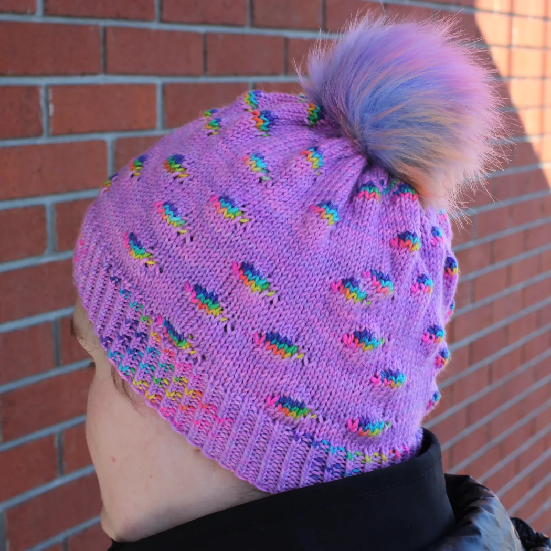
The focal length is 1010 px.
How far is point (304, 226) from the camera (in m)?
1.347
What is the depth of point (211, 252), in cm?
135.4
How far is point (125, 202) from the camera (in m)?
1.442
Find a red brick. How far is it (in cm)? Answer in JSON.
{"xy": [103, 107], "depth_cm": 181.7}
